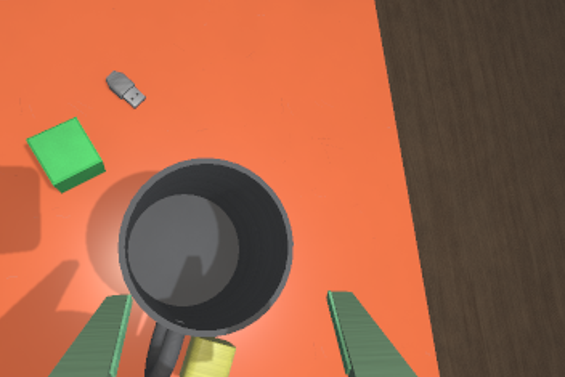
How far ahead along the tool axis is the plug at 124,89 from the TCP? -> About 7.2 inches.
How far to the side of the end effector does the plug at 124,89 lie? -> Left: 3.0 inches.
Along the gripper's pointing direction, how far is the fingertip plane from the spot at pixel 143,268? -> About 3.6 inches.
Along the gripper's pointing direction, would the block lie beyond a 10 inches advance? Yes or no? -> No.
